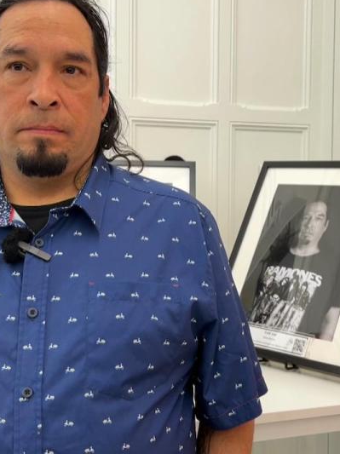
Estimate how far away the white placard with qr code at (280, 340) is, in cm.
170.6
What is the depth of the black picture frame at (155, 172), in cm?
204.9
